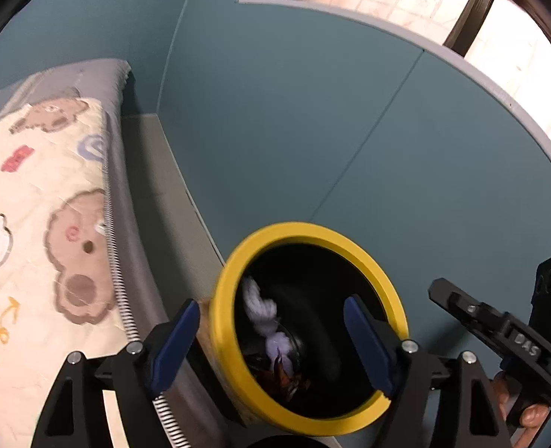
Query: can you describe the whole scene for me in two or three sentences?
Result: a gripper with blue fingers hovers over a round bin with a yellow rim and a dark inside, which holds some crumpled pale bits. on the left there's a cream padded surface printed with cartoon bears, and a blue-grey panel stands behind the bin. part of someone's hand shows at the right edge.
Query: Which is nearer to the camera, would you say: the spot at [286, 240] or the point seen at [458, 305]?
Result: The point seen at [458, 305].
Query: Estimate the camera's range to the spot at [120, 143]. [centimetres] No need to be exact.
Result: About 45 centimetres.
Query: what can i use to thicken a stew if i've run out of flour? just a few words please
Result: cornstarch mixed with cold water
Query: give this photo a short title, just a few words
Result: gripper over a yellow-rimmed bin
Query: Depth to the spot at [242, 203], please. [centimetres] No need to be exact.
Result: About 67 centimetres.
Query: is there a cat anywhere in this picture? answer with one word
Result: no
